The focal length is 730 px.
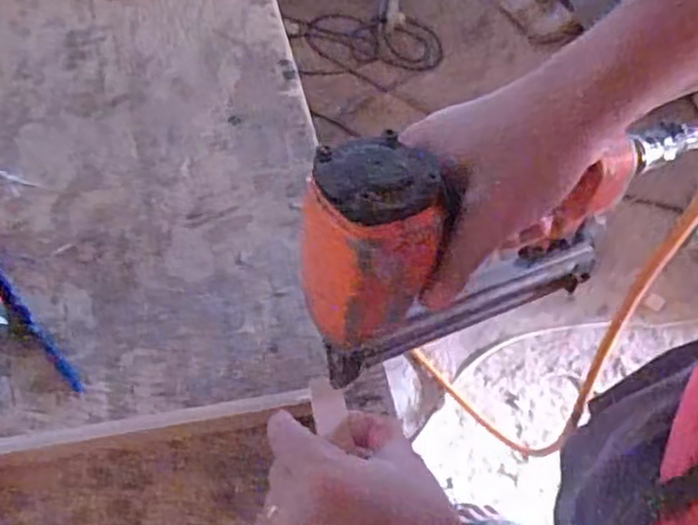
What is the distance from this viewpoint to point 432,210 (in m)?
0.339

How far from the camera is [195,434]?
1.538ft

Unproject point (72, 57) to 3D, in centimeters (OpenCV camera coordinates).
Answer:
(-23.9, -17.7, 63.0)

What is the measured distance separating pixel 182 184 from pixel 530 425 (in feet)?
3.148

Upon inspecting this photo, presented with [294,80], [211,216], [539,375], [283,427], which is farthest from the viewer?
[539,375]

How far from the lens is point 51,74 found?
0.621 m

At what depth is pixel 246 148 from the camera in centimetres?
59.7

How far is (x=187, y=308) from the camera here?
0.518 meters

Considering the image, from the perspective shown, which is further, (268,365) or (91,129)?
(91,129)

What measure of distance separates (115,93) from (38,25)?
0.356 feet

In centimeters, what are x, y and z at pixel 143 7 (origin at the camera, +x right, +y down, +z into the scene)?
(-18.6, -23.0, 66.0)

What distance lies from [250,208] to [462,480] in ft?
2.851

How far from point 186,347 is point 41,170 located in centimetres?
19.3

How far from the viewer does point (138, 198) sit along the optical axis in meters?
0.560

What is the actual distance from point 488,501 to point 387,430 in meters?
0.905

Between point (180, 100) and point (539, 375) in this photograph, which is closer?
point (180, 100)

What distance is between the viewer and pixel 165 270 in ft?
1.740

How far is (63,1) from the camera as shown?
2.155 feet

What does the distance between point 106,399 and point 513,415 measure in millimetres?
1001

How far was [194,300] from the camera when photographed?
522 mm

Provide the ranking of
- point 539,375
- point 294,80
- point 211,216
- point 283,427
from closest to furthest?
point 283,427 < point 211,216 < point 294,80 < point 539,375

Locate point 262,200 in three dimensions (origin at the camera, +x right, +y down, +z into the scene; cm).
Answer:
(-6.9, -4.9, 57.5)

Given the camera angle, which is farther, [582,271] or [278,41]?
[278,41]
